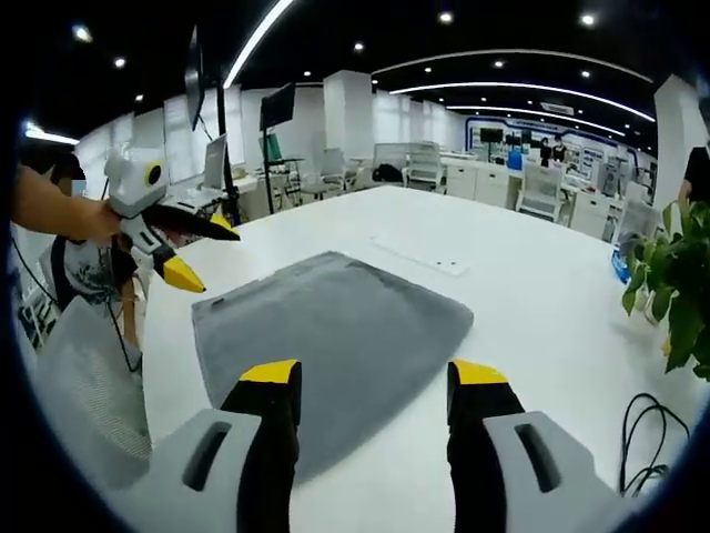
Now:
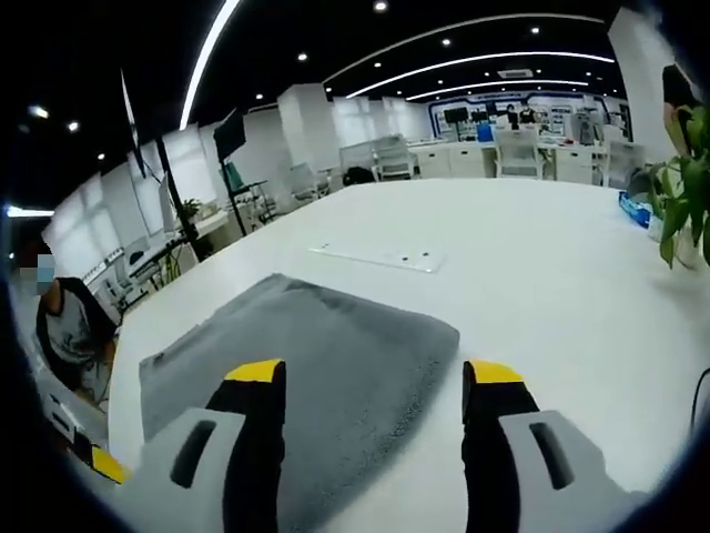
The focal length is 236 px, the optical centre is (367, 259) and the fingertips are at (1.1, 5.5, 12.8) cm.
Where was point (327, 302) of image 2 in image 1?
[385, 282]
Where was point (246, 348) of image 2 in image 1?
[312, 307]
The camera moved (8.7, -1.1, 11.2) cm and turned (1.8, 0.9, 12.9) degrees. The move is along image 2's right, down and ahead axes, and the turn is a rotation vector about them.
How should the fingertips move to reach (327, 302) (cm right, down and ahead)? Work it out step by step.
Match in image 1: (385, 282)
Lens distortion: small
Without the rotation = (385, 282) rotated by (-1.8, -0.9, -12.9) degrees = (387, 285)
Shift in x = 387 - 327 = 60 px
Pixels from centre = 387 - 367 = 20 px
Depth = (focal length * move right - pixels from centre * move ahead) / shift = (236 * 8.7 - 20 * 11.2) / 60 = (2053.2 - 224) / 60 = 1829.2 / 60 = 30.5 cm
Right of the camera = (x - centre x) * depth / focal length = (327 - 367) * 30.5 / 236 = -5.2 cm
Down from the camera = (y - centre y) * depth / focal length = (302 - 259) * 30.5 / 236 = 5.6 cm
From the fingertips = (right, down, depth) - fingertips = (-5.2, 5.6, 30.5) - (1.1, 5.5, 12.8) = (-6.3, 0.1, 17.7) cm
Would the fingertips close on that exact spot? no
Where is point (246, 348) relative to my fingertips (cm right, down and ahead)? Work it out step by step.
Match in image 1: (312, 307)
Lens distortion: too large to triangulate
Depth ~ 25.8 cm
Right of the camera ~ -15.4 cm
Down from the camera ~ 11.4 cm
From the fingertips = (right, down, depth) - fingertips = (-15.4, 11.4, 25.8) - (1.1, 5.5, 12.8) = (-16.5, 5.9, 13.0) cm
Would the fingertips close on that exact spot? no
